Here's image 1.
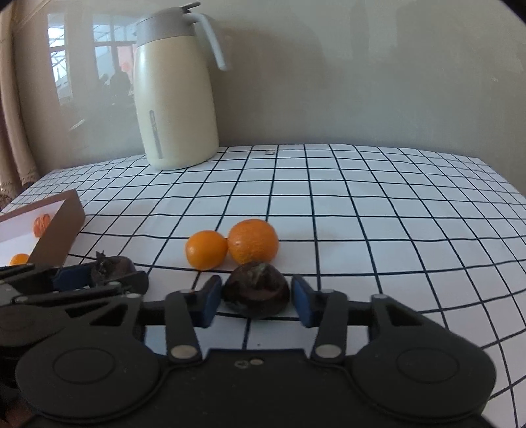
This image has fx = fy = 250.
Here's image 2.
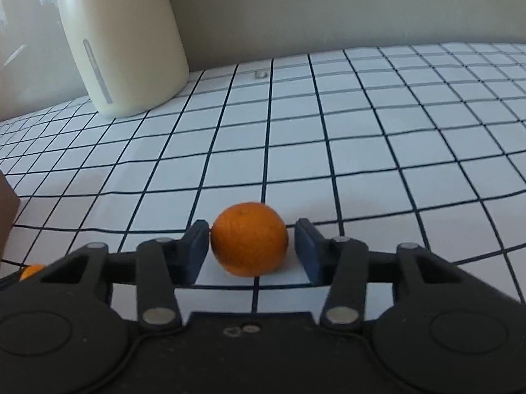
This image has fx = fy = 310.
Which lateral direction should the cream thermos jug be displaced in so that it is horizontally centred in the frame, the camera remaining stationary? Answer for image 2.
Right.
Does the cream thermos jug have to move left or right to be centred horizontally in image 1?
Right.
